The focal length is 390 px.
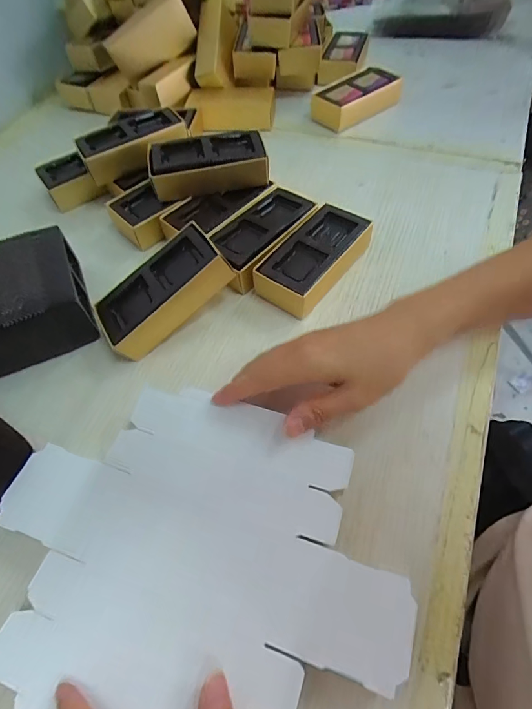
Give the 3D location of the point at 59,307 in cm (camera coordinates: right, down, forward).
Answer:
(-16.3, -3.7, 31.0)

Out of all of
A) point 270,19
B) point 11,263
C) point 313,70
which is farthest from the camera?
point 313,70

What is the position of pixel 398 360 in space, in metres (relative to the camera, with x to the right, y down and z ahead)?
(0.085, 0.004, 0.253)

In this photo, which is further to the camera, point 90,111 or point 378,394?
point 90,111

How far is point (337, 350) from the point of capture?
25.2 centimetres

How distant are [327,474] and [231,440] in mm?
68

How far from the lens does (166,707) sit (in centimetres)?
19.4

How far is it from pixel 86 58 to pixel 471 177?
55.4 centimetres

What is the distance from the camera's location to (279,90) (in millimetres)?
588

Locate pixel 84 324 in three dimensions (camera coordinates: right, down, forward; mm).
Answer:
(-153, -25, 331)

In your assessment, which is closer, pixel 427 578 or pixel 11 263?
pixel 427 578

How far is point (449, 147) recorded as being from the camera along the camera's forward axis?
18.80 inches

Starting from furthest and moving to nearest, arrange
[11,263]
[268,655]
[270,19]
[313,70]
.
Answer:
[313,70] > [270,19] > [11,263] > [268,655]

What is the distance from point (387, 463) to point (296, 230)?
0.218m

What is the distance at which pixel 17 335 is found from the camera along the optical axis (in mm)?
311

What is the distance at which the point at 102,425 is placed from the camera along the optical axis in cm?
30.2

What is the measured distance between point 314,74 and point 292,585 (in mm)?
621

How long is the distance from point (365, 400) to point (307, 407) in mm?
37

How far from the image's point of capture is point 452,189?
1.421ft

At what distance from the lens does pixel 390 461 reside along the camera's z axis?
10.81 inches

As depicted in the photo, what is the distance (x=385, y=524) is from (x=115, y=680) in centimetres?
17.3

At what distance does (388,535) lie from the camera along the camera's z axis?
253mm

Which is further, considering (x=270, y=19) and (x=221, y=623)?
(x=270, y=19)
